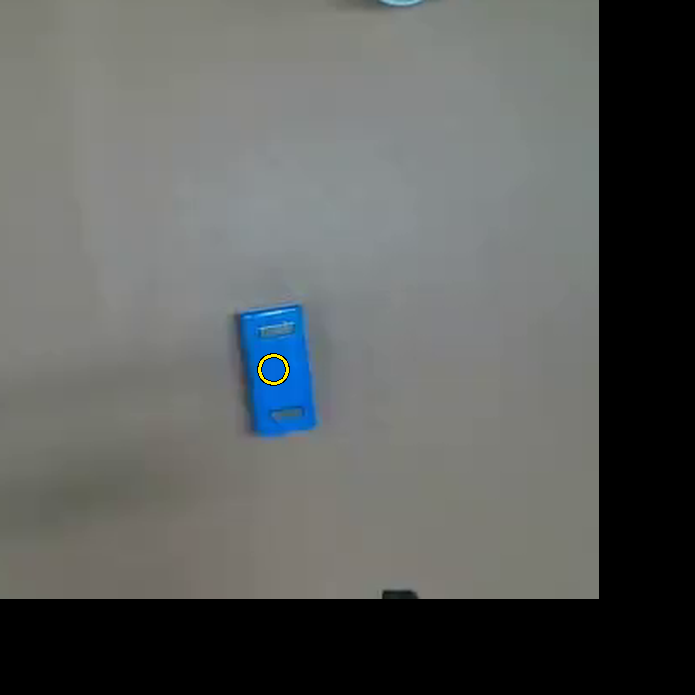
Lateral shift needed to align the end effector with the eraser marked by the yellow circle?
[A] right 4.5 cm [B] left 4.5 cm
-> A
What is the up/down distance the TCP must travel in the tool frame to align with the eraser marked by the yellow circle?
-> Up 0.3 cm.
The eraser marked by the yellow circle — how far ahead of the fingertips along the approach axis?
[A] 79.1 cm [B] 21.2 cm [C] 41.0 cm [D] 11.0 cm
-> C
